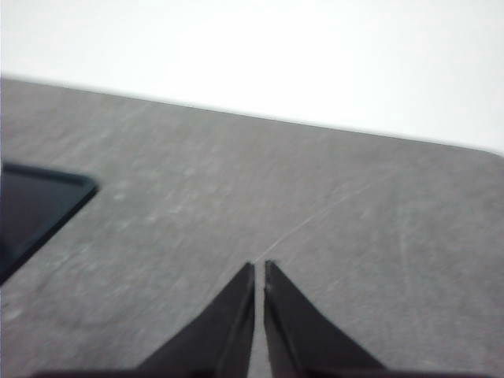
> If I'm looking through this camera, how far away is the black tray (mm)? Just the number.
366
